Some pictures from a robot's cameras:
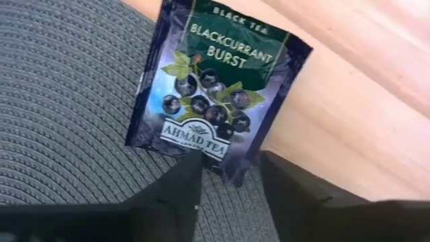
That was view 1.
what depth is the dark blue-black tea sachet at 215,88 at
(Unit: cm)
9.7cm

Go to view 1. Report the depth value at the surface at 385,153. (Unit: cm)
10.8cm

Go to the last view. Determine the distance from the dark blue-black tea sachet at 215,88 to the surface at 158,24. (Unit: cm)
3.7cm

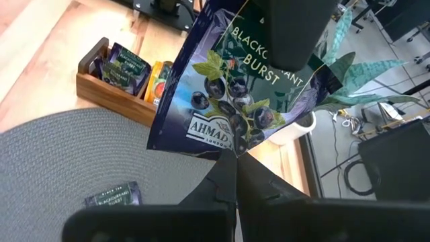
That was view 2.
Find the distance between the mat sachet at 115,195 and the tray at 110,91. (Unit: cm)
14.0cm

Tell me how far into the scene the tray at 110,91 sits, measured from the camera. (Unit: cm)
30.3cm

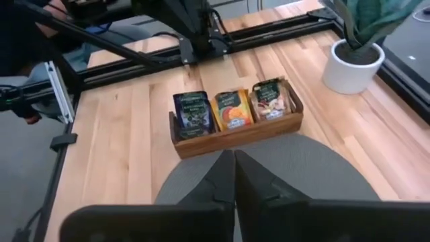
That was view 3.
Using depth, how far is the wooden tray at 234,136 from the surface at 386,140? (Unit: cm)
27.8cm

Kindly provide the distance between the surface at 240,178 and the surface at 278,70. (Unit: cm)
50.8cm

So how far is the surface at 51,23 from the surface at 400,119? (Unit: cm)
73.4cm

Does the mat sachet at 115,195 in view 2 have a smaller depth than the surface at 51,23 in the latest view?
yes

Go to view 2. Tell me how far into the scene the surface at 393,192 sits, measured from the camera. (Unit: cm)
187.1cm

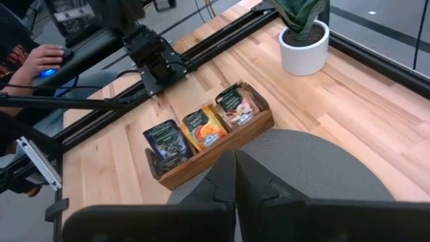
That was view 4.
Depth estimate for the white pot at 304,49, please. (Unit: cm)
42.1cm

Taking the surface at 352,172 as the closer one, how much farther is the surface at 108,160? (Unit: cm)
19.6cm

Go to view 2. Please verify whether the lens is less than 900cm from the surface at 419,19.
yes

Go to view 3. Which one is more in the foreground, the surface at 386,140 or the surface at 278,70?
the surface at 386,140

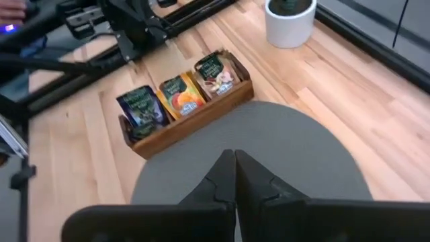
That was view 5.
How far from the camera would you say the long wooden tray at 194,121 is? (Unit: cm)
39.8cm

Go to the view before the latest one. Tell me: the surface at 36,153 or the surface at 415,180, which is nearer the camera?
the surface at 415,180

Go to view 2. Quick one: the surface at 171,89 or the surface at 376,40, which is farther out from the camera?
the surface at 376,40

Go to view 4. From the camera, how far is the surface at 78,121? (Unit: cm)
63.7cm

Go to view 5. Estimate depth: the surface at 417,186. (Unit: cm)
29.5cm

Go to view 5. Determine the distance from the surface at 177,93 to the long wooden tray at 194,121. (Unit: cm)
5.8cm

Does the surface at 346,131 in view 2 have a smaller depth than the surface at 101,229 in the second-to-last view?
no

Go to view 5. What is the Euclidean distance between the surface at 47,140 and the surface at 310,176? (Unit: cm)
57.2cm

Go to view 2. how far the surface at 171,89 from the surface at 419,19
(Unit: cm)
593.7cm

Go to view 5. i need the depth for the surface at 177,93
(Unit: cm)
38.9cm

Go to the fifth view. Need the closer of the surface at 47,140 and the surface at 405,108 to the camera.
the surface at 405,108

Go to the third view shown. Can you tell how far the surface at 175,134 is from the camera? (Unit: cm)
39.6cm

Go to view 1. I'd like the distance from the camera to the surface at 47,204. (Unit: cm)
12.8cm

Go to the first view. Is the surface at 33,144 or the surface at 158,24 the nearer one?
the surface at 158,24

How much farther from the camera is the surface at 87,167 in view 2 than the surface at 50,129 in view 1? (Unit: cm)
16.2cm

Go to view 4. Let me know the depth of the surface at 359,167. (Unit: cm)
33.9cm

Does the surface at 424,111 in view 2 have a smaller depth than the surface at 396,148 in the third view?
no

